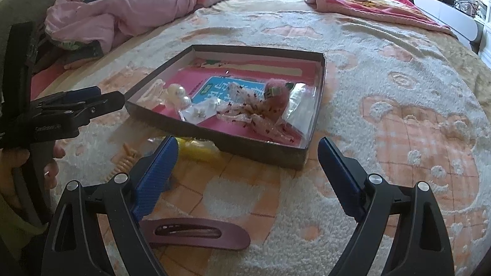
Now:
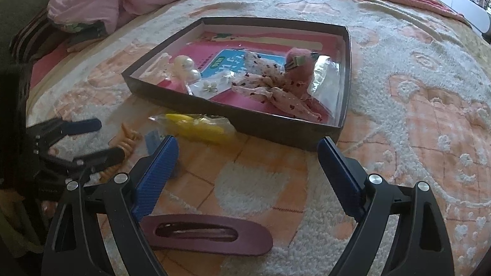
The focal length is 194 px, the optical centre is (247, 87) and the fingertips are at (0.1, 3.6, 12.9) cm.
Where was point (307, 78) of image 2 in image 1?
[283, 105]
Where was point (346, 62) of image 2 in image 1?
[320, 88]
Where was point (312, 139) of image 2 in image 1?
[284, 158]
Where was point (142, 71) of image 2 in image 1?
[138, 96]
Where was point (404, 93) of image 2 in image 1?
[376, 114]
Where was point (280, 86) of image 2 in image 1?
[259, 112]
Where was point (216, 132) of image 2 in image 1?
[204, 152]
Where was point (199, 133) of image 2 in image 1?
[190, 153]
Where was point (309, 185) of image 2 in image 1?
[280, 195]
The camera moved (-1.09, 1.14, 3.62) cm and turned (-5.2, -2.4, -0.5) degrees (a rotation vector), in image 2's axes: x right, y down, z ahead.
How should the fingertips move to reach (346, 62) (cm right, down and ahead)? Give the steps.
Match in image 1: (320, 88)
Lens distortion: too large to triangulate
Estimated depth ~ 22.3 cm
Right of the camera ~ 12.7 cm
Down from the camera ~ -3.2 cm
From the fingertips = (right, down, depth) - fingertips = (12.7, -3.2, 22.3) - (0.1, 3.6, 12.9) = (12.6, -6.8, 9.4) cm
Is that point where the fingertips would close? no
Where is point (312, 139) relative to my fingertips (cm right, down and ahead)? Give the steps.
Match in image 1: (284, 158)
Lens distortion: too large to triangulate
Estimated depth ~ 15.4 cm
Right of the camera ~ 5.5 cm
Down from the camera ~ 4.4 cm
From the fingertips = (right, down, depth) - fingertips = (5.5, 4.4, 15.4) - (0.1, 3.6, 12.9) = (5.4, 0.8, 2.5) cm
Is that point where the fingertips would close? no
